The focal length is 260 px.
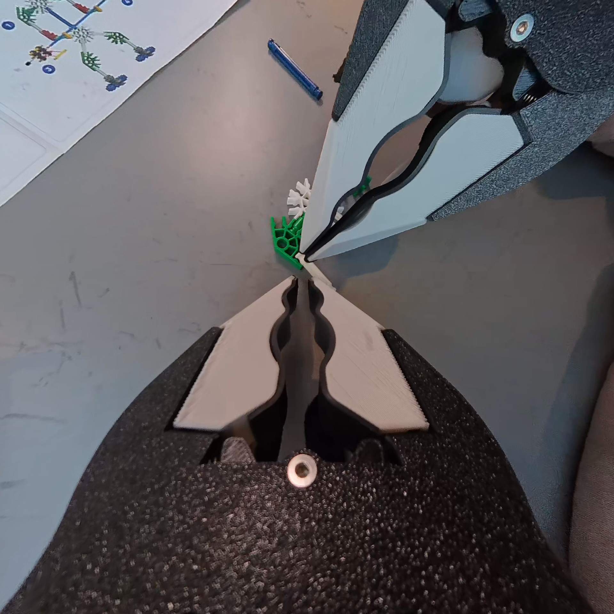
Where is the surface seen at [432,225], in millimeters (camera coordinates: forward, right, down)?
(193, 94, -61)

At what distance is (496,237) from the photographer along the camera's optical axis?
20.1cm

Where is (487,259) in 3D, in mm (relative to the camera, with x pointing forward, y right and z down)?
(196, 137, -36)

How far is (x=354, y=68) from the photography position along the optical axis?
9.4 cm

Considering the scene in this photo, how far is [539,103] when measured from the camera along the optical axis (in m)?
0.090

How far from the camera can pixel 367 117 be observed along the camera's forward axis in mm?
101

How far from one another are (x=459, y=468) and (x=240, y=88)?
0.246 metres

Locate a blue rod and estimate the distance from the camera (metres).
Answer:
(294, 69), 0.191 metres

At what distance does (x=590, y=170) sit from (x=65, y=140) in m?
0.411

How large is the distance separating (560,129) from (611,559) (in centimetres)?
21.8

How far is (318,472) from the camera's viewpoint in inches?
2.06

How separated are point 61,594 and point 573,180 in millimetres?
366

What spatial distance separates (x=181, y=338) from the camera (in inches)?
5.78

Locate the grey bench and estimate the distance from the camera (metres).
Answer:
[166, 199], 0.161 metres

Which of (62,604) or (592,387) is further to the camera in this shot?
(592,387)

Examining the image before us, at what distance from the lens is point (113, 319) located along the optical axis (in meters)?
0.142

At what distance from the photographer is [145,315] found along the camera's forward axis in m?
0.146

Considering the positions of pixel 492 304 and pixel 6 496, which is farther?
pixel 492 304

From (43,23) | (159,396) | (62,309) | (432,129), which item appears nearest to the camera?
(159,396)
